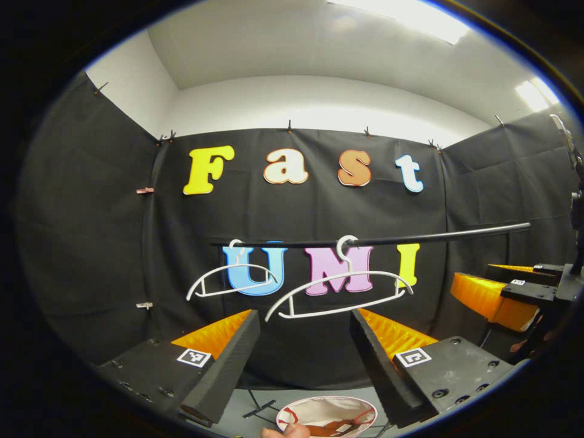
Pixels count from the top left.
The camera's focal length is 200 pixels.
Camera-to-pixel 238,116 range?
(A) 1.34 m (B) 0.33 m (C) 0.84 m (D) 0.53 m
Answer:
A
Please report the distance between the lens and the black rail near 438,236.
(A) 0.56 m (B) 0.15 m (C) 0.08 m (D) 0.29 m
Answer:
D
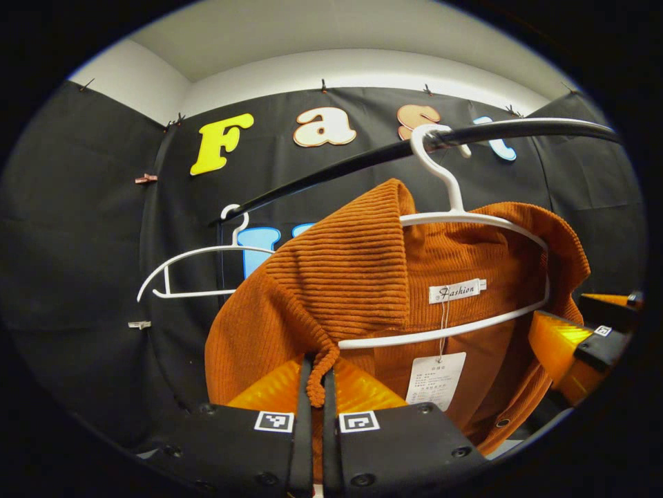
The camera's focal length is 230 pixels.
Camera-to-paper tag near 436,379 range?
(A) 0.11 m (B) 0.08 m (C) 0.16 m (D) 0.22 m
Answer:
C
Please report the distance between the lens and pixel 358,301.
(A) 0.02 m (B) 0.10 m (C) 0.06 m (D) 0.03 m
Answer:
B
